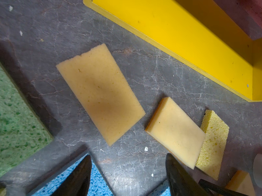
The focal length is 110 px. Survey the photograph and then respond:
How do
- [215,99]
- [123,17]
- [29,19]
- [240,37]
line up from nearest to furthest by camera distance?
[29,19]
[123,17]
[215,99]
[240,37]

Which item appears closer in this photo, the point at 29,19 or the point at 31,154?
the point at 31,154

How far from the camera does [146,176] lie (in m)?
0.188

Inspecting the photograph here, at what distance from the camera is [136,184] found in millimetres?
179

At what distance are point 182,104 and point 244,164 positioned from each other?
28.0cm

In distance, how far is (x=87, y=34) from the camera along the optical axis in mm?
168

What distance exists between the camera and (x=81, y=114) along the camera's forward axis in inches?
6.15

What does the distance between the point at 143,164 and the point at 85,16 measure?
0.242 metres

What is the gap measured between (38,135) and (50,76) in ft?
0.230

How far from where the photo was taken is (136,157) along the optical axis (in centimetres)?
18.4

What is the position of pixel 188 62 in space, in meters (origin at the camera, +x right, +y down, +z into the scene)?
(0.125, -0.072, 0.241)

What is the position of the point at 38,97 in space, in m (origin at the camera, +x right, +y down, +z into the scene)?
(-0.116, -0.001, 0.136)

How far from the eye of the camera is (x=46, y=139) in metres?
0.123

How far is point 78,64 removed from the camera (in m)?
0.141

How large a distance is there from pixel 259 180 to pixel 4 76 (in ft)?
1.954

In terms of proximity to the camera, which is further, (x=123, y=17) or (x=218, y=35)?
(x=218, y=35)

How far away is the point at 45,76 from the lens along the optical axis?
14.1 cm
